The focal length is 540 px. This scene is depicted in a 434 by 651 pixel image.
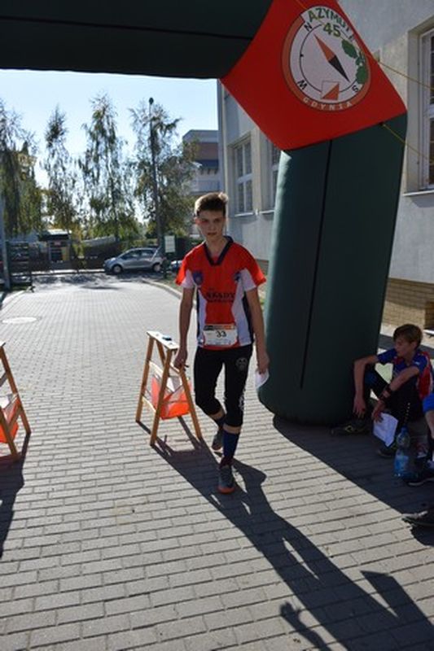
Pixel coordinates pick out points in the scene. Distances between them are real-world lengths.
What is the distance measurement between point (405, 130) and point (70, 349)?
6.15 meters

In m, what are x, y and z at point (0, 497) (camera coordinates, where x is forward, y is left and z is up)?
(3.67, 1.48, -1.18)

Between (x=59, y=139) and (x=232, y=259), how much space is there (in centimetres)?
3164

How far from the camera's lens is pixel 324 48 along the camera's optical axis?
158 inches

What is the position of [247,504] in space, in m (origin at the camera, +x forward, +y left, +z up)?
(3.50, -0.20, -1.17)

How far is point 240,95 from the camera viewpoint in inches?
164

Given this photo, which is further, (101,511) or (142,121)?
(142,121)

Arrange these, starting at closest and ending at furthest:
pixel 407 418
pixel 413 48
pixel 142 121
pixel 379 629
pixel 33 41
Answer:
1. pixel 379 629
2. pixel 33 41
3. pixel 407 418
4. pixel 413 48
5. pixel 142 121

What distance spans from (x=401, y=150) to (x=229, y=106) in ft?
41.2

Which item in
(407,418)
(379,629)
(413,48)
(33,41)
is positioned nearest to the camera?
(379,629)

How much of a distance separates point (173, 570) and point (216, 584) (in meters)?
0.26

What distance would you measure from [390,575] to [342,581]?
256 millimetres

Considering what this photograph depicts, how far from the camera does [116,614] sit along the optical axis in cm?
253

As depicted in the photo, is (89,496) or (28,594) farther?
(89,496)

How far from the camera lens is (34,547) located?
3.08 metres

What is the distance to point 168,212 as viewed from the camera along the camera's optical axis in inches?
1321

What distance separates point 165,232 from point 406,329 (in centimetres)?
3091

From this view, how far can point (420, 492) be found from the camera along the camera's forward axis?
11.8ft

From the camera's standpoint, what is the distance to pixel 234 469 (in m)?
4.06

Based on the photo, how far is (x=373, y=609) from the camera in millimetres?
2531

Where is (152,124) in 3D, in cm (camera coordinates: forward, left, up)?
(3108, 373, 1163)

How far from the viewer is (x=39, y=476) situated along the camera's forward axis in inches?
158
